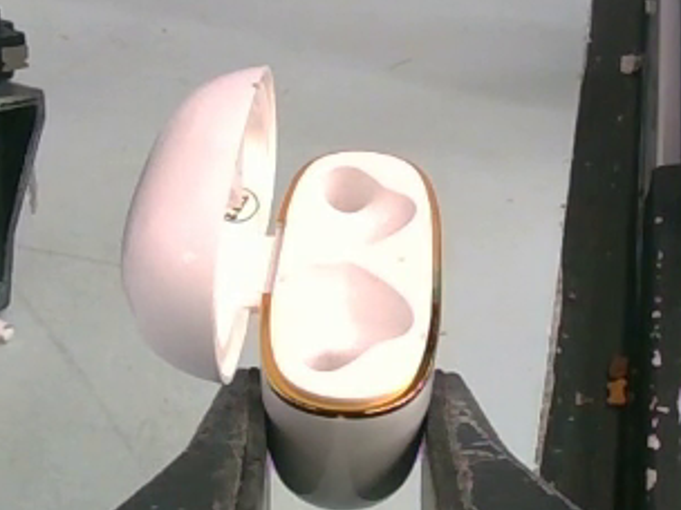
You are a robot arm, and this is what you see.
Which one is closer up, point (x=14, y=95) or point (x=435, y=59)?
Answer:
point (x=14, y=95)
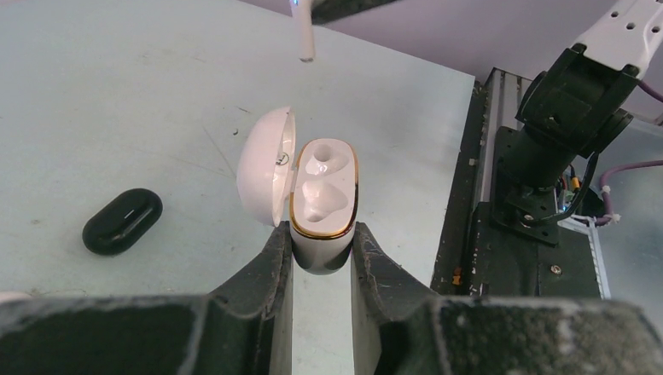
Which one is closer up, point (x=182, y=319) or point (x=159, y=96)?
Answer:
point (x=182, y=319)
